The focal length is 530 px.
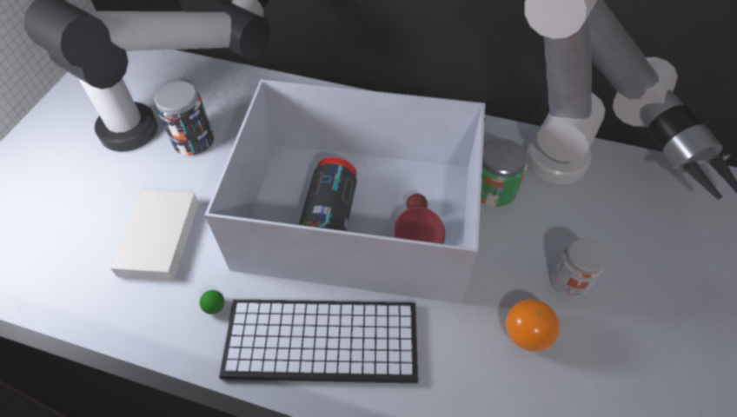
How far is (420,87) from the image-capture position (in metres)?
1.58

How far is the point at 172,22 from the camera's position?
38.70 inches

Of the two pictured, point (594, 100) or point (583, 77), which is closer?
point (583, 77)

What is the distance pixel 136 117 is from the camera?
1.07 metres

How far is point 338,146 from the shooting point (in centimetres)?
105.9

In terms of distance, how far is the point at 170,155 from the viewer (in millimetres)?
1073

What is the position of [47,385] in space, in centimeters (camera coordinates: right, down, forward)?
(-62.2, 34.3, 102.7)

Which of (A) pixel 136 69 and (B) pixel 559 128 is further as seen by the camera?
(A) pixel 136 69

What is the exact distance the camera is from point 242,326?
0.84 meters

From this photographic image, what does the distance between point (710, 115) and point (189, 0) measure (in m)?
1.48

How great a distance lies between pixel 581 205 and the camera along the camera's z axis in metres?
1.00

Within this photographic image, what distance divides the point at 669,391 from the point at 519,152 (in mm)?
441

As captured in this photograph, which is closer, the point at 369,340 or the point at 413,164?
the point at 369,340

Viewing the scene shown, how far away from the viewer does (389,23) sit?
143.2cm

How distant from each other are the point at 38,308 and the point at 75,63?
0.41 meters

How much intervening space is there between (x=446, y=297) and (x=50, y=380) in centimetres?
71.6

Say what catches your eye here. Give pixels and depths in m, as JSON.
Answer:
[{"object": "ball", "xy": [416, 201], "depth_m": 0.952}, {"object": "keyboard", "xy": [321, 341], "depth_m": 0.826}, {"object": "jar", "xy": [330, 195], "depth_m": 0.907}]

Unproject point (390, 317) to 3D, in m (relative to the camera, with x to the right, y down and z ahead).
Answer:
(0.036, 0.175, 0.849)
